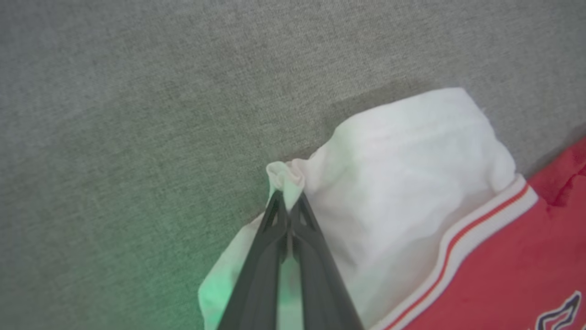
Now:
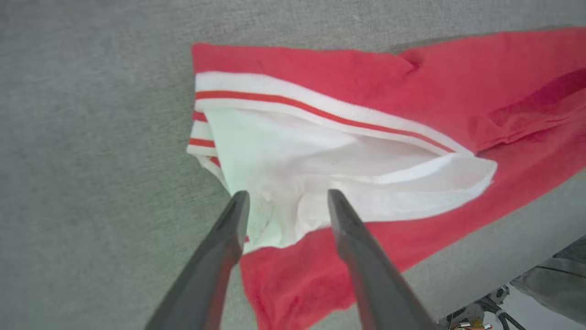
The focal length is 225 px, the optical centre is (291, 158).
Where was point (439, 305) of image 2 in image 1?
out of view
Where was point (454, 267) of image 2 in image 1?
out of view
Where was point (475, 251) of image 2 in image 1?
out of view
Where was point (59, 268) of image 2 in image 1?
out of view
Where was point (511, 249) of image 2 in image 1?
out of view
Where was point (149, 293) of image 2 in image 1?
out of view
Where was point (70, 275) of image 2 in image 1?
out of view
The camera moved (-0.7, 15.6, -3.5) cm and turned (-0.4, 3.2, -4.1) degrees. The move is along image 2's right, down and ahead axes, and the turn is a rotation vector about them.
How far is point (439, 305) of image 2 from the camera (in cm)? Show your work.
Same point in image 1: out of view, so can't triangulate
Depth ≈ 21.7 cm
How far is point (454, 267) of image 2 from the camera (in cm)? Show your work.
Same point in image 1: out of view, so can't triangulate
Depth ≈ 20.9 cm
